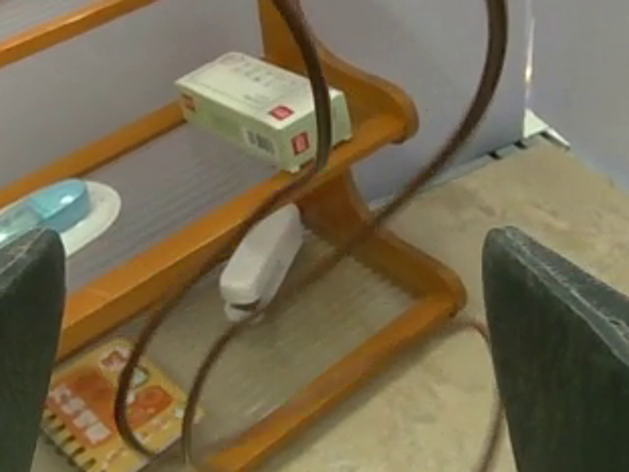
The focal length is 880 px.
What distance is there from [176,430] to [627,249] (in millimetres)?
374

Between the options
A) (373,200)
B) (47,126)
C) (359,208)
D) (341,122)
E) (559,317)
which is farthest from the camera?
(373,200)

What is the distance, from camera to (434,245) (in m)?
0.72

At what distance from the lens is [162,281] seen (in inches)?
19.26

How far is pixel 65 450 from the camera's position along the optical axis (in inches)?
21.87

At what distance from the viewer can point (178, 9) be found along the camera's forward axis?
628 millimetres

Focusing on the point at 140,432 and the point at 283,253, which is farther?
the point at 283,253

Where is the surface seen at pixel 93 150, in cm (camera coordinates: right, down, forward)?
(-14.9, -5.8, 58.1)

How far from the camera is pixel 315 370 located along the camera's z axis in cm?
62.2

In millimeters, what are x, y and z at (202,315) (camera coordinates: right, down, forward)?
(-85, 59, 663)

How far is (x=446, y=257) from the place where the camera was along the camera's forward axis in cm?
70.7

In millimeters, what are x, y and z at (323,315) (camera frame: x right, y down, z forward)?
(6, 58, 662)

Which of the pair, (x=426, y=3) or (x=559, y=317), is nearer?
(x=559, y=317)

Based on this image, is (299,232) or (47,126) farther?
(299,232)

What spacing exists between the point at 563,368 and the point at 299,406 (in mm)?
475

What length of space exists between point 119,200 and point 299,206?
0.22 metres

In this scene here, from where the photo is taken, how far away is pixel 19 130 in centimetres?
62.1

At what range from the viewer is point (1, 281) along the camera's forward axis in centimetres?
11.5

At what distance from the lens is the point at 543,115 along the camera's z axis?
837 millimetres

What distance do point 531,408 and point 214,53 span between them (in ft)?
1.86

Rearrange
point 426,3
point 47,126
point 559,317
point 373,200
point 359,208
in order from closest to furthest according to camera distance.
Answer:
point 559,317, point 47,126, point 359,208, point 426,3, point 373,200

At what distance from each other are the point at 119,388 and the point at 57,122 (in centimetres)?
19.8

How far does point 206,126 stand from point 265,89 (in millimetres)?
53
